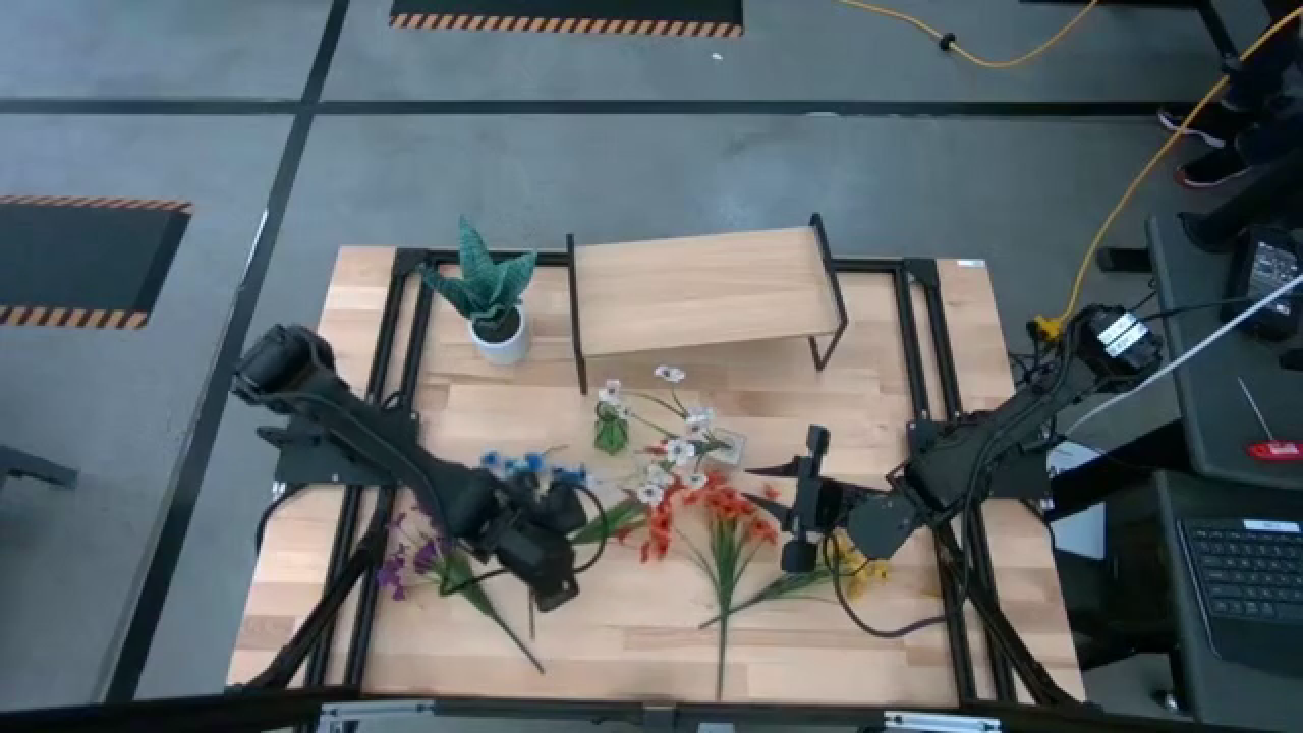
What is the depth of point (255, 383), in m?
0.66
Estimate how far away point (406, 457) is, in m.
0.67
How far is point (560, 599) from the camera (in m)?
0.79
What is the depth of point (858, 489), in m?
0.79
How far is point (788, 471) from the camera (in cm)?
82.6
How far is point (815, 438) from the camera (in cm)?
81.1
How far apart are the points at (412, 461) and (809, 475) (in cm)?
47.0
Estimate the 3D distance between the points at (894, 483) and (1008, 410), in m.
0.15
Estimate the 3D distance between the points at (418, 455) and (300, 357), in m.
0.17
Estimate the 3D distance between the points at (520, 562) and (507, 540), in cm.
2.7
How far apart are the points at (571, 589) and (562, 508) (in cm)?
9.8
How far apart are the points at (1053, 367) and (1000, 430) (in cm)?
8.6
